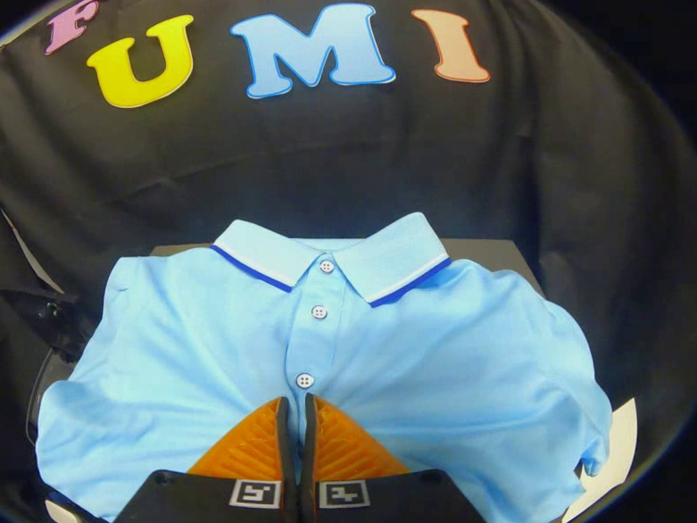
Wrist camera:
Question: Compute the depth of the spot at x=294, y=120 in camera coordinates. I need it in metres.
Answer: 0.608 metres

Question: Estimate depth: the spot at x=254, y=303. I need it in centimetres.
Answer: 17.0 centimetres

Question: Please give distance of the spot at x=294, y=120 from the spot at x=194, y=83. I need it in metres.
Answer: 0.286 metres

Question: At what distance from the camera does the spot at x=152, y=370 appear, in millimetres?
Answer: 129 millimetres

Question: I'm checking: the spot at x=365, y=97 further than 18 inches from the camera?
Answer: yes

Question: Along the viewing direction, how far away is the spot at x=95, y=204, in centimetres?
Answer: 57.0 centimetres

